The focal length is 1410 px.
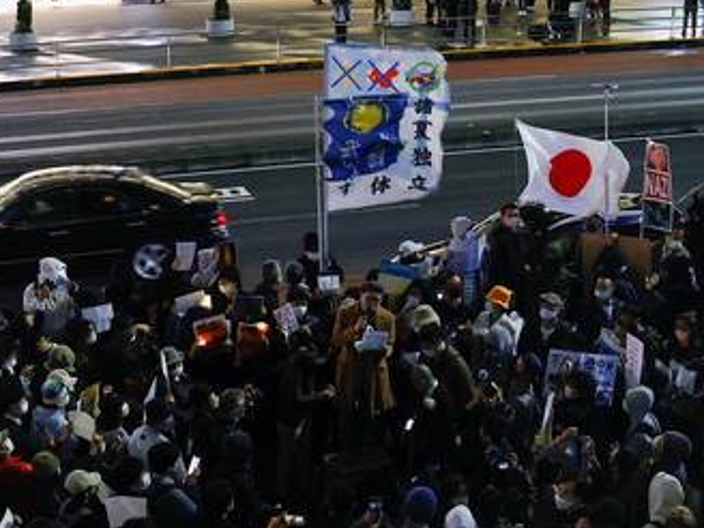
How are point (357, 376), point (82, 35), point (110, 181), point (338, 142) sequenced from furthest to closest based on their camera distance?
point (82, 35), point (110, 181), point (338, 142), point (357, 376)

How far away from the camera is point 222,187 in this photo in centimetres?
2225

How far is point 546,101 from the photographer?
29.2 metres

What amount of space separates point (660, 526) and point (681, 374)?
2417mm

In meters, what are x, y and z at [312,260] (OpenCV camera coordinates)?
(-0.38, -0.03, 13.64)

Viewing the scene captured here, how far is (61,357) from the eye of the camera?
10.4 m

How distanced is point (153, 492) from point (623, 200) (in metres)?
9.54

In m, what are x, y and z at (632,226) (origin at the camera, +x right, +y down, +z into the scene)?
(3.11, -0.42, 15.66)

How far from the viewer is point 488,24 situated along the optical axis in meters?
40.4

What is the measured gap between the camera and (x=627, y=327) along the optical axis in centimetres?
1061

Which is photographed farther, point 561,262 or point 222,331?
point 561,262

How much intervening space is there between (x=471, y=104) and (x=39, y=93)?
9.97m

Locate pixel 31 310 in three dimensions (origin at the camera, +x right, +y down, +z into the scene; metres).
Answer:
(-2.74, 0.39, 12.00)

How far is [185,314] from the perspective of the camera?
11746 mm

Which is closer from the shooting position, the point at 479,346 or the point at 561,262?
the point at 479,346

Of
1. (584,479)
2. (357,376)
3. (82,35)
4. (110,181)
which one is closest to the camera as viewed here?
(584,479)

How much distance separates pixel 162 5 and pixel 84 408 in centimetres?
3806

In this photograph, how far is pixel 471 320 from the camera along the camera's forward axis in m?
12.1

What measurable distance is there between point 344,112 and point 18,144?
1411 cm

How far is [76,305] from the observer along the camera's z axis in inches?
479

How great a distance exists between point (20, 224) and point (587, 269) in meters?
6.66

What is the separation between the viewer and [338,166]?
43.0ft

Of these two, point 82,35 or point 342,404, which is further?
point 82,35
